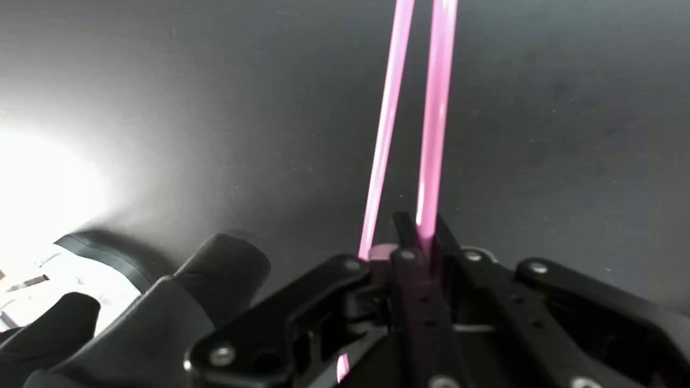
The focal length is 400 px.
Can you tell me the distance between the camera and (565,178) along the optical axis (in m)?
0.358

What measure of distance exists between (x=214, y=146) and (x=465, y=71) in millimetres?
249

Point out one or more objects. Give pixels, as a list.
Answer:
- hanger (436, 108)

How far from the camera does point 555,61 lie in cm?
31.7

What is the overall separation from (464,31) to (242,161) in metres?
0.239

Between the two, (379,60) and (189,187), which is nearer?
(379,60)

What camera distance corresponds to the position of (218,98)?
377mm

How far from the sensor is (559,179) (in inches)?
14.14

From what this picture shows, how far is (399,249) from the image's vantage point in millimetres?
131

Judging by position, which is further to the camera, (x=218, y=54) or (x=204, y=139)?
(x=204, y=139)

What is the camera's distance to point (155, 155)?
0.418 m

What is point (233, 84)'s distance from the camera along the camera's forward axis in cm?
36.9

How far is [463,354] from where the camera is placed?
7.9cm

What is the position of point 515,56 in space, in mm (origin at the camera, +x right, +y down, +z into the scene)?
(137, -111, 320)

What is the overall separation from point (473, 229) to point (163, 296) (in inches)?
11.26

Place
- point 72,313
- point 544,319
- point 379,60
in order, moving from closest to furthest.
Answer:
point 544,319 < point 379,60 < point 72,313

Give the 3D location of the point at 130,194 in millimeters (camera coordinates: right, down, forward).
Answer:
(-241, 0, 448)

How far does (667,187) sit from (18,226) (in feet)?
2.344
